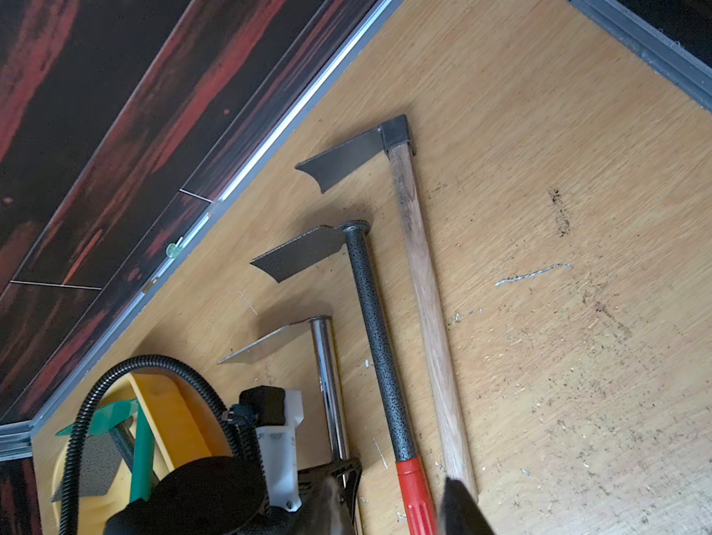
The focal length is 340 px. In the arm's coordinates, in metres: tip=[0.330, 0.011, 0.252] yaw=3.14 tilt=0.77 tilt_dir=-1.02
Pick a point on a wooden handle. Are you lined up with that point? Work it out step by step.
Wooden handle: pixel (459, 466)
Going straight down, the gripper lands at: (505, 410)
Offset right in the picture ~ -0.040 m
Offset up in the picture ~ -0.046 m
Picture right, in the arm's axes = (cos(yaw), sin(yaw)) = (cos(3.14), sin(3.14)) = (-1.000, 0.002)
Picture up, in the arm's axes = (-sin(yaw), cos(yaw)) = (-0.002, -1.000)
Move = offset right * picture right + offset up * picture up = -0.040 * (-1.000, 0.002) + (-0.046) * (-0.002, -1.000) = (0.040, 0.046) m
Goal = tip + move = (0.330, 0.011) + (0.040, 0.046) = (0.370, 0.057) m
Distance to move = sqrt(0.040**2 + 0.046**2) = 0.061 m
Lined up (within 0.02 m)? 0.061 >= 0.02, so no
